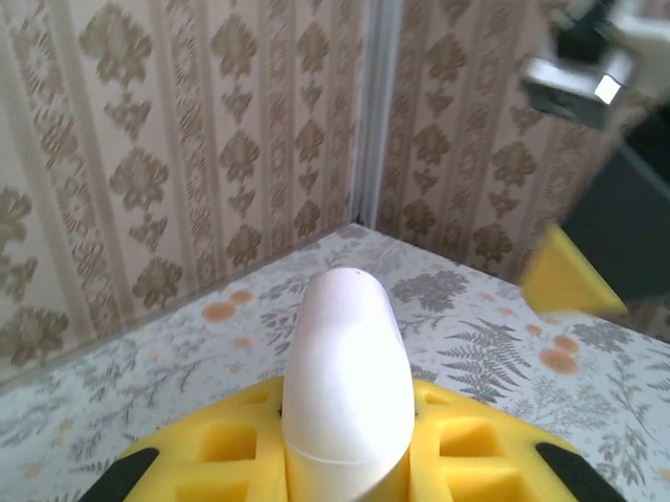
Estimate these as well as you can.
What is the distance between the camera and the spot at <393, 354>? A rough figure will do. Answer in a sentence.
From where the picture was taken, the spot at <393, 354> is about 7 centimeters away.
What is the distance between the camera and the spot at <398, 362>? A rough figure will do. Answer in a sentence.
From where the picture was taken, the spot at <398, 362> is about 7 centimeters away.
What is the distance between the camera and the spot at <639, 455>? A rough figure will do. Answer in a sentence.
From where the picture was taken, the spot at <639, 455> is about 37 centimeters away.
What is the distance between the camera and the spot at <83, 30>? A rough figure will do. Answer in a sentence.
From where the picture was taken, the spot at <83, 30> is about 36 centimeters away.
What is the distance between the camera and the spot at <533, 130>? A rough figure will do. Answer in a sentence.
From where the picture was taken, the spot at <533, 130> is about 59 centimeters away.
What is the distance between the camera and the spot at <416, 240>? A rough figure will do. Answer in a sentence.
From where the picture was taken, the spot at <416, 240> is about 78 centimeters away.
